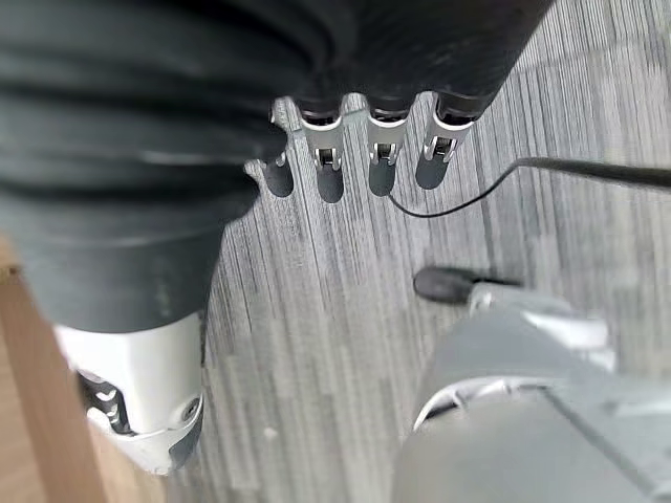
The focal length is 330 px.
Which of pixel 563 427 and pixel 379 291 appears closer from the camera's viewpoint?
pixel 563 427

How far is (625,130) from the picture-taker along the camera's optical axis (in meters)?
0.489

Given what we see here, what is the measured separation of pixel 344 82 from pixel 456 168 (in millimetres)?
557

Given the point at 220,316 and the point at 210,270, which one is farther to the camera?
the point at 220,316

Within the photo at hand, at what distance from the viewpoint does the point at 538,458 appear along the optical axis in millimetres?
127

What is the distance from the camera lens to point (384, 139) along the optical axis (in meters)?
0.148

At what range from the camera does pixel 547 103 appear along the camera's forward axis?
515mm

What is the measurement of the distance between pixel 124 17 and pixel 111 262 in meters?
0.033

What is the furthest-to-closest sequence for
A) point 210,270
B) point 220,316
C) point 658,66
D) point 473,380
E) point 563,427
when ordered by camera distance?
point 220,316, point 658,66, point 473,380, point 563,427, point 210,270

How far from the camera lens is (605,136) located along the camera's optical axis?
49.8 centimetres

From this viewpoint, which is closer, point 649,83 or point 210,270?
point 210,270

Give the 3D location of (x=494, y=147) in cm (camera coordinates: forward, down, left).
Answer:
(54.3, -19.9, -28.9)

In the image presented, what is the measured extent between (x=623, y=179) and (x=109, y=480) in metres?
1.068

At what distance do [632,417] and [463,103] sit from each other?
145 millimetres

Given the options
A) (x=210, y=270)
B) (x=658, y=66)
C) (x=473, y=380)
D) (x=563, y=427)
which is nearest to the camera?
(x=210, y=270)

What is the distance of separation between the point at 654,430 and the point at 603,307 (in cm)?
50.7

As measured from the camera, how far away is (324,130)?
0.127 metres

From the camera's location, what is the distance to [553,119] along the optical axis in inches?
20.29

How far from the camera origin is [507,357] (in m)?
0.188

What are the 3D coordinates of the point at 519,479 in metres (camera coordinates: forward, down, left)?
(0.121, 0.078, -0.074)

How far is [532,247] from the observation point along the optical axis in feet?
1.780

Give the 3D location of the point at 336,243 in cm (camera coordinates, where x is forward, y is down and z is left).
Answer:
(64.1, -4.7, -3.3)

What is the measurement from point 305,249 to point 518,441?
1.796 feet
